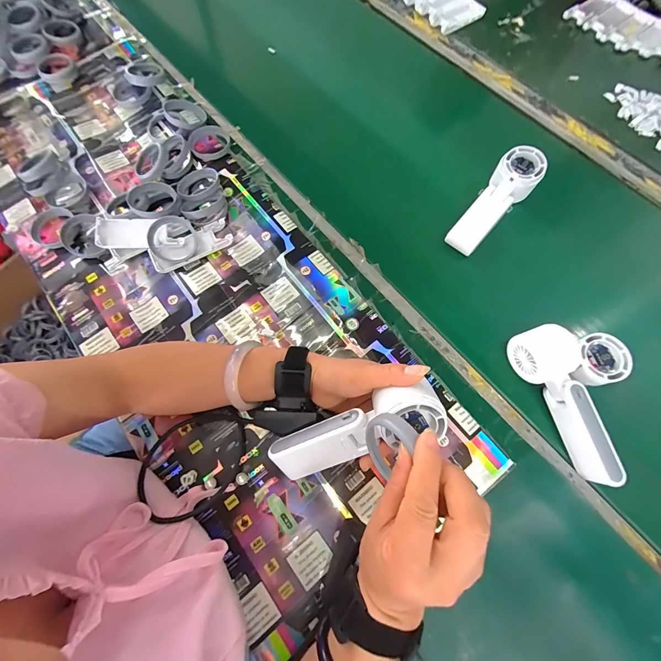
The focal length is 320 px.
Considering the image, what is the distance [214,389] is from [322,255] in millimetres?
214

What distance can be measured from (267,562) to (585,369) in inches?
15.23

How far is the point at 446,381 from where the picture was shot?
37.3cm

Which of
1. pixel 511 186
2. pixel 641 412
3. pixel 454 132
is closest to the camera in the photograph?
pixel 511 186

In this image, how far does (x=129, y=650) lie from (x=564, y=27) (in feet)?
3.36

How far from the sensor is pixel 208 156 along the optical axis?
0.47 meters

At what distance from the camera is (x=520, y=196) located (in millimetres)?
452

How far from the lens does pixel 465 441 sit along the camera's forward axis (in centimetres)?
35.1

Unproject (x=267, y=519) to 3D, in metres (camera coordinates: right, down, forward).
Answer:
(-0.065, 0.194, 0.328)

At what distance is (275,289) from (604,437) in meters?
0.39

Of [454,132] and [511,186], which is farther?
[454,132]

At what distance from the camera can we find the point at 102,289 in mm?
418

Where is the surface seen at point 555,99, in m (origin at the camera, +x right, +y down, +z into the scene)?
(0.367, -0.377, 0.522)

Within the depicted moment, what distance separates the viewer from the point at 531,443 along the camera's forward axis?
348 millimetres

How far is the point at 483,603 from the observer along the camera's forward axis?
1.014ft

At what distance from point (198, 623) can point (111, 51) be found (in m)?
0.84

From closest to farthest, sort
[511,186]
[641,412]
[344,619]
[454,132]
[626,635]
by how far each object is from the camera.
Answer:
[344,619] < [626,635] < [511,186] < [641,412] < [454,132]

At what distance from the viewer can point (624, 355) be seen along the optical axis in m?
0.35

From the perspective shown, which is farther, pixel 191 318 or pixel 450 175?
pixel 450 175

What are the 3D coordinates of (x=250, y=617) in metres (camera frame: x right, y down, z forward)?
(-0.075, 0.268, 0.298)

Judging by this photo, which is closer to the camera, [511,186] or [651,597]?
[651,597]

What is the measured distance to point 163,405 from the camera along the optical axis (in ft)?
1.07

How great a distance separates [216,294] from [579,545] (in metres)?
0.48
